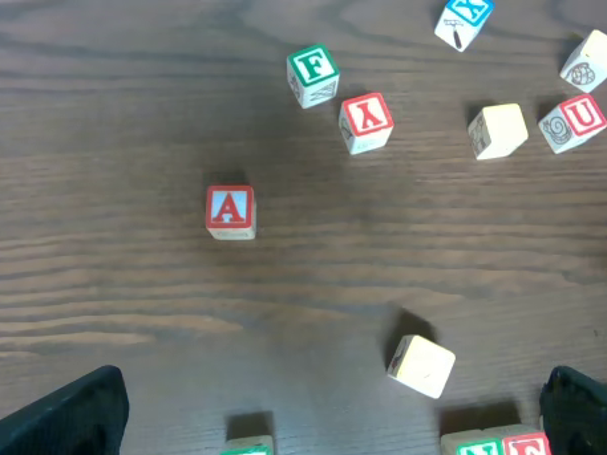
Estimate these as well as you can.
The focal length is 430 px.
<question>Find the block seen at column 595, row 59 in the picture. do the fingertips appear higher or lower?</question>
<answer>lower</answer>
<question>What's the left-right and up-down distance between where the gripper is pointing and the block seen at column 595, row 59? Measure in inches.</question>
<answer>right: 8.3 inches, up: 2.0 inches</answer>
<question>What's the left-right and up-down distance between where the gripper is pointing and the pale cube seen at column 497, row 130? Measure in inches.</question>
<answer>right: 4.8 inches, up: 0.2 inches</answer>
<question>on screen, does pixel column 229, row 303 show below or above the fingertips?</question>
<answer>above</answer>
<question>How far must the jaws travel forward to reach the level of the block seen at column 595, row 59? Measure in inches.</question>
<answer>11.8 inches</answer>
